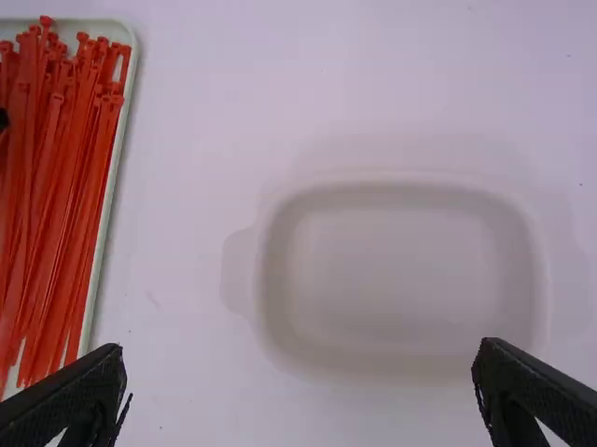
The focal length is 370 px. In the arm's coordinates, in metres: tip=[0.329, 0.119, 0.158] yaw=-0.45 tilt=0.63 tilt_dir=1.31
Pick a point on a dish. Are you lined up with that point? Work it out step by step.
Dish: pixel (402, 280)
Where the gripper would land if it went straight down: (336, 313)
Error right in the picture ≈ 0.051 m
Error up in the picture ≈ 0.025 m
Picture right, in the arm's axes = (cos(yaw), sin(yaw)) = (cos(-0.45), sin(-0.45)) = (0.900, -0.435)
Picture up, in the arm's axes = (-sin(yaw), cos(yaw)) = (0.435, 0.900)
Move = error right * picture right + error up * picture up = 0.051 * (0.900, -0.435) + 0.025 * (0.435, 0.900) = (0.057, 0.000) m
Goal = tip + move = (0.329, 0.119) + (0.057, 0.000) = (0.386, 0.119) m
Distance to move = sqrt(0.057^2 + 0.000^2) = 0.057 m
Lined up (within 0.02 m)? 0.057 >= 0.02, so no
